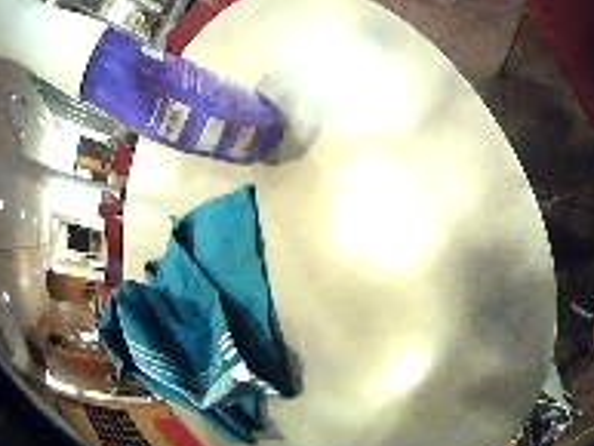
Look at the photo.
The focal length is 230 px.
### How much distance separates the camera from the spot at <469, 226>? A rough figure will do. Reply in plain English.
The spot at <469, 226> is at a depth of 10 cm.

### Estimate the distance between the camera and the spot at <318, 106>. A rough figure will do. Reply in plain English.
The distance between the lens and the spot at <318, 106> is 16 cm.

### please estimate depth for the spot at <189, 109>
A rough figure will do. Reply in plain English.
The range from the camera to the spot at <189, 109> is 12 cm.

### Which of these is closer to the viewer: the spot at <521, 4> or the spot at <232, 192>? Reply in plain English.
Comparing how far the spot at <521, 4> and the spot at <232, 192> are from the camera, the nearer is the spot at <232, 192>.

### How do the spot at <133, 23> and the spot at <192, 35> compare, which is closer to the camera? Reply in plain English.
In the depth comparison of the spot at <133, 23> and the spot at <192, 35>, the closer one is the spot at <192, 35>.

